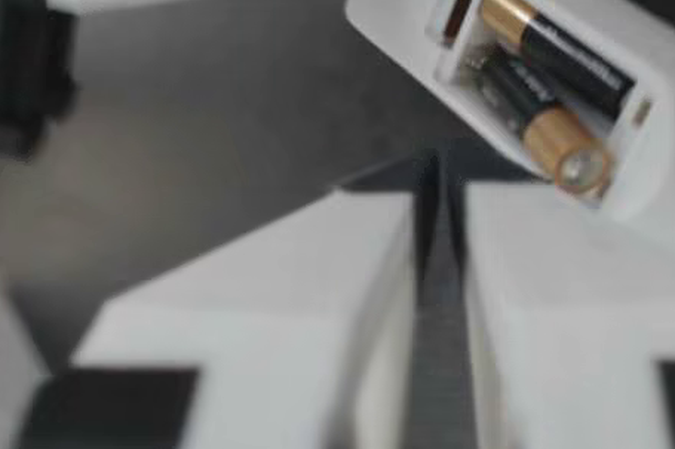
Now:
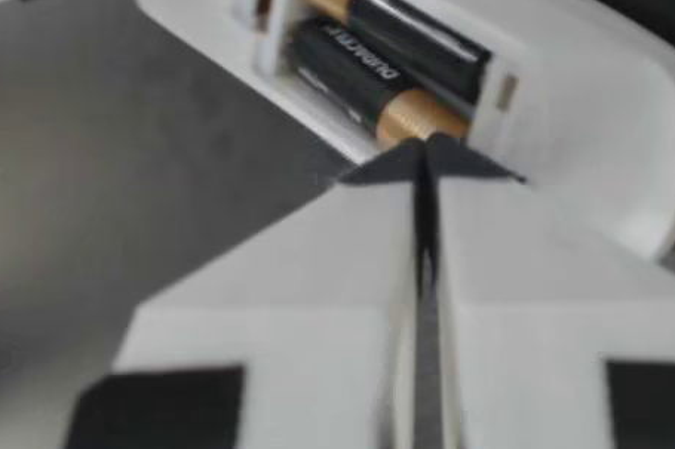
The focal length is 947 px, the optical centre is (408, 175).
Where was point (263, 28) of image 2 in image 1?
[449, 45]
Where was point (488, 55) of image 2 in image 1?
[631, 83]
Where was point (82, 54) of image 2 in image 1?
[274, 56]
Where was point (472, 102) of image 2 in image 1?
[613, 119]
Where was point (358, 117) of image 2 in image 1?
[514, 126]
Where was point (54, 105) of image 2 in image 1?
[238, 97]
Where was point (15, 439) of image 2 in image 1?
hidden
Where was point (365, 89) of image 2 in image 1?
[525, 101]
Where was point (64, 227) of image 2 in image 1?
[224, 202]
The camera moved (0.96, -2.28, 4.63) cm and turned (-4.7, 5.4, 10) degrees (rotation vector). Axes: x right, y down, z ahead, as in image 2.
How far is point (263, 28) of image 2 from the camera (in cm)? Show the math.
Same point in image 1: (449, 45)
Lens distortion: small
Without the rotation = (449, 45) rotated by (4.7, -5.4, -10) degrees = (330, -33)
Parallax in x = 330 − 263 = 67 px
Pixels from centre = 330 − 408 = -78 px
Depth = (focal length × move right − pixels from centre × move ahead) ÷ parallax = (947 × 0.96 − (-78) × 4.63) ÷ 67 = (909.12 − (-361.14)) ÷ 67 = 1270.26 ÷ 67 = 19.0 cm
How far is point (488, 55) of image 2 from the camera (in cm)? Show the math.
Same point in image 1: (631, 83)
Lens distortion: small
Without the rotation = (631, 83) rotated by (4.7, -5.4, -10) degrees = (515, -23)
Parallax in y = -23 − 55 = -78 px
Pixels from centre = -23 − 175 = -198 px
Depth = (focal length × move down − pixels from centre × move ahead) ÷ parallax = (947 × (-2.28) − (-198) × 4.63) ÷ (-78) = (-2159.16 − (-916.74)) ÷ (-78) = -1242.42 ÷ (-78) = 15.9 cm
